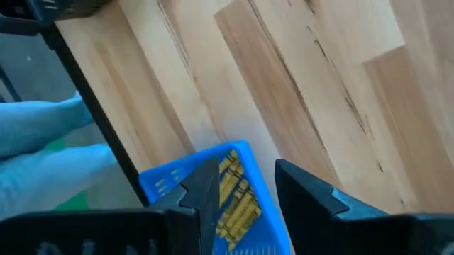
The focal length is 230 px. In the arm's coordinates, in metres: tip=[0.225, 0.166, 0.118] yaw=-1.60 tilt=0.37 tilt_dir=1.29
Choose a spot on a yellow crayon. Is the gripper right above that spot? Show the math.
Yellow crayon: at (240, 190)
Spot straight below the gripper: (288, 114)
Offset right in the image: about -0.044 m
Offset up in the image: about -0.087 m
Image right, in the arm's axes = (cos(yaw), sin(yaw)) = (cos(-1.60), sin(-1.60)) = (-0.029, -1.000)
Image up, in the arm's axes = (-sin(yaw), cos(yaw)) = (1.000, -0.029)
Move = offset right * image right + offset up * image up = -0.044 * (-0.029, -1.000) + (-0.087) * (1.000, -0.029) = (-0.086, 0.047) m
New position = tip + move = (0.225, 0.166) + (-0.086, 0.047) = (0.139, 0.213) m
Length of the move = sqrt((-0.086)^2 + 0.047^2) = 0.098 m
Lined up (within 0.02 m)? 0.098 >= 0.02, so no
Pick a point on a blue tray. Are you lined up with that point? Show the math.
Blue tray: at (265, 240)
Spot straight below the gripper: (288, 114)
Offset right in the image: about -0.014 m
Offset up in the image: about -0.149 m
Image right, in the arm's axes = (cos(yaw), sin(yaw)) = (cos(-1.60), sin(-1.60)) = (-0.029, -1.000)
Image up, in the arm's axes = (-sin(yaw), cos(yaw)) = (1.000, -0.029)
Move = offset right * image right + offset up * image up = -0.014 * (-0.029, -1.000) + (-0.149) * (1.000, -0.029) = (-0.149, 0.018) m
New position = tip + move = (0.225, 0.166) + (-0.149, 0.018) = (0.076, 0.184) m
Length of the move = sqrt((-0.149)^2 + 0.018^2) = 0.150 m
Lined up (within 0.02 m)? 0.150 >= 0.02, so no
